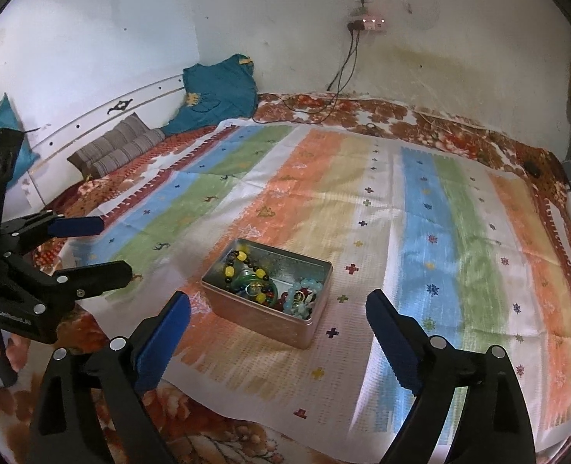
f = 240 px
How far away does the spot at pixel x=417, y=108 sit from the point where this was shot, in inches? Approximately 32.7 in.
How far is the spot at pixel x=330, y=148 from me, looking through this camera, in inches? Roughly 26.5 in from the viewpoint.
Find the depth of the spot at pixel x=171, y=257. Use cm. I'd estimate 37.7 cm.
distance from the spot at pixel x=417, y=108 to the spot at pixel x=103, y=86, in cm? Looks like 141.1 cm.
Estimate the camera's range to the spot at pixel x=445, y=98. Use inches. The spot at pixel x=445, y=98 sits about 29.7 in away.
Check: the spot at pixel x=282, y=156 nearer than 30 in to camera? yep
